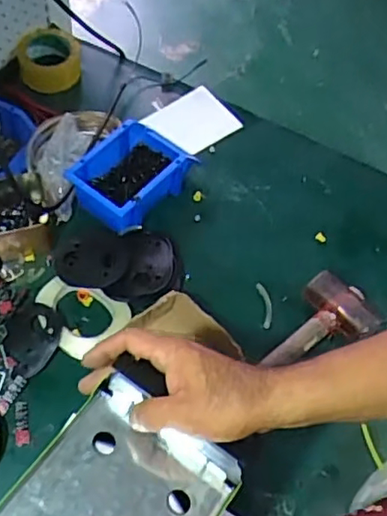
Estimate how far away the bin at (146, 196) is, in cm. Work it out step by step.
Edge pixels: (87, 211), (170, 142)
Real size ≈ 16.1 cm
Apparent size = √((170 − 87)² + (211 − 142)²) = 108 px
Focal length ≈ 590 px
Depth = focal length × real size ÷ apparent size = 590 × 16.1 ÷ 108 = 88.0 cm
